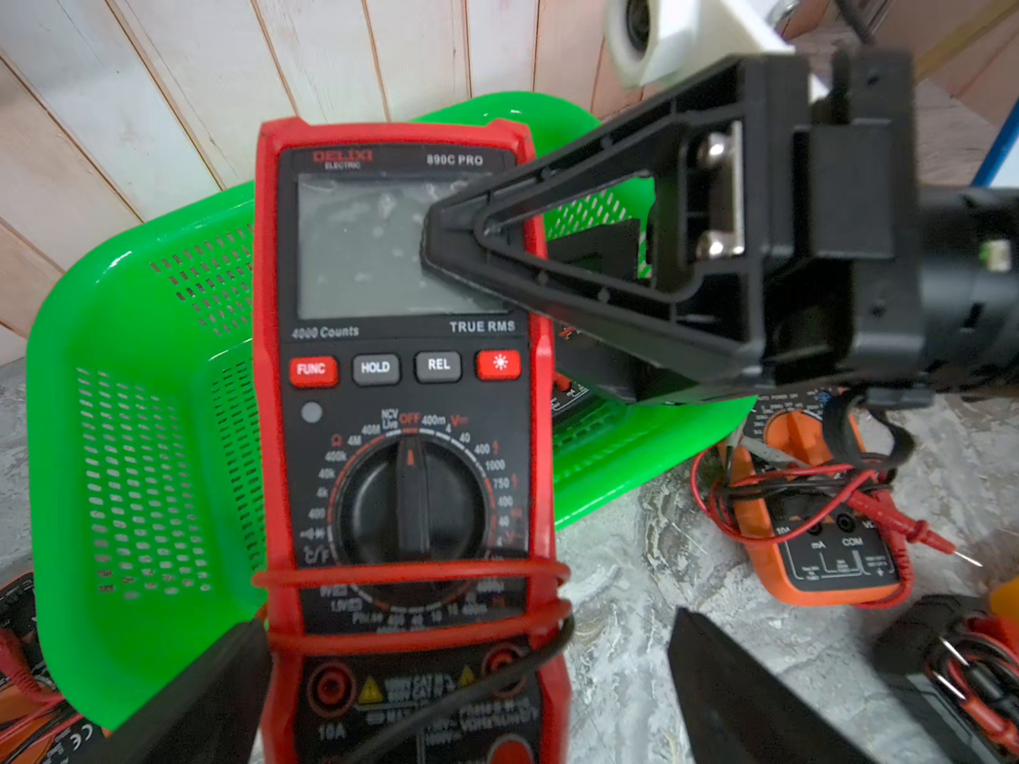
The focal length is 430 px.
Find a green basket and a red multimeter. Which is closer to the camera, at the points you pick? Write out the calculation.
Green basket: at (146, 489), depth ≈ 25.7 cm
Red multimeter: at (410, 579), depth ≈ 9.6 cm
Depths: 9.6 < 25.7
Answer: red multimeter
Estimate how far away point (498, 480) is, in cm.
10.6
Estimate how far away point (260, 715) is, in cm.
8.9
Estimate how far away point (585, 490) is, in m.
0.200
